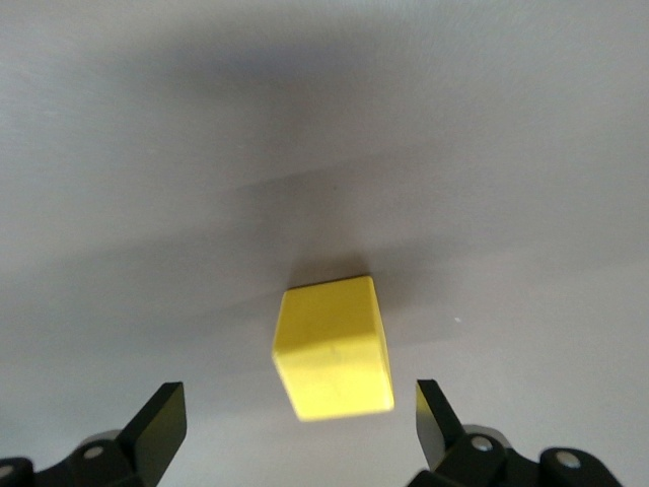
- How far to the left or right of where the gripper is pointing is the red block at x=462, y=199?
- Not in view.
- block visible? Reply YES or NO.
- YES.
